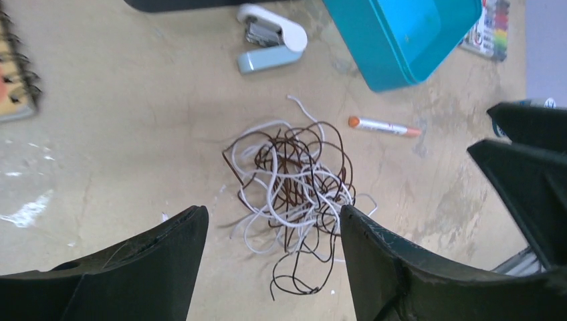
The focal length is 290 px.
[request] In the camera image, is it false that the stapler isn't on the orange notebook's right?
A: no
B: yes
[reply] B
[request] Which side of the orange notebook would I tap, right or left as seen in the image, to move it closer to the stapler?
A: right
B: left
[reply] B
